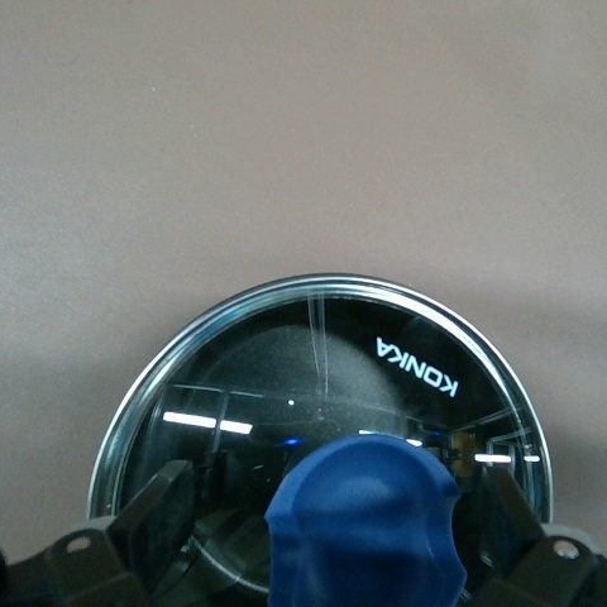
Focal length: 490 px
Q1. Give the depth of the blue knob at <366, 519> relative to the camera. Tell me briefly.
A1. Somewhere near 148 mm.

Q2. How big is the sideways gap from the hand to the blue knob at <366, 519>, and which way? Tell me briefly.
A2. Best guess: 9 mm to the right.

